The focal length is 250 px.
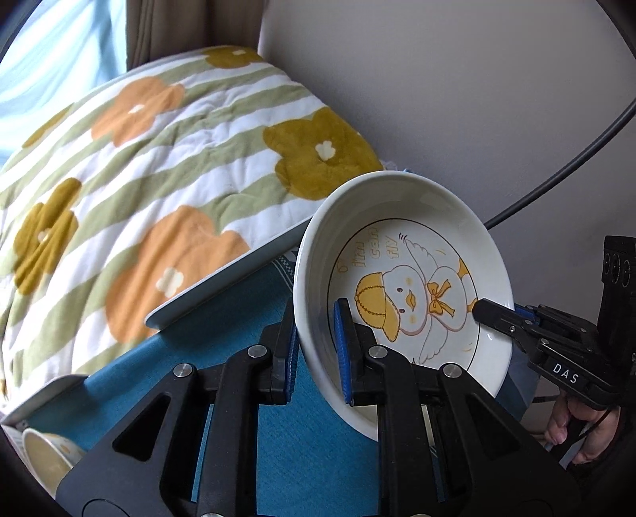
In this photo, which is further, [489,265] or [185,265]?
[185,265]

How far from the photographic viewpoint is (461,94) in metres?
0.404

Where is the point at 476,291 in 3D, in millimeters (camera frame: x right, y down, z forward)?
(122, 36, 160)

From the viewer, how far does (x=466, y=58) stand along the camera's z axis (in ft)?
1.109

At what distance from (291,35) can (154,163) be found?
67.4cm

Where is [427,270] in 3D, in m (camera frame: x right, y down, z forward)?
(0.074, 0.018, 0.156)

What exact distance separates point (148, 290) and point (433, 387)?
39.2 centimetres

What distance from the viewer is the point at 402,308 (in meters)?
0.141

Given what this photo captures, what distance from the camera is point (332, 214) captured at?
13.2cm

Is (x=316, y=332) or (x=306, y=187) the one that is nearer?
(x=316, y=332)

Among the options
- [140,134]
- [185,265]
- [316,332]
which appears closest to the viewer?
[316,332]

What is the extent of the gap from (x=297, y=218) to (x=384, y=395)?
1.307 ft

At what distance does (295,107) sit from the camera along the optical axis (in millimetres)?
543

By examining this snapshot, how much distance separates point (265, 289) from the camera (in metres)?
0.188

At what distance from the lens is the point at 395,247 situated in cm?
15.5

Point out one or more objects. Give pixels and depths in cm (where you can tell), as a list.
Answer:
- quilt (159,179): 39.8 cm
- blue cloth (222,325): 16.7 cm
- bowl (46,461)
- plate (402,286): 14.6 cm

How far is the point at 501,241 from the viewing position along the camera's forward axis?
51.2 cm

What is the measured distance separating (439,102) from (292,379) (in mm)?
621
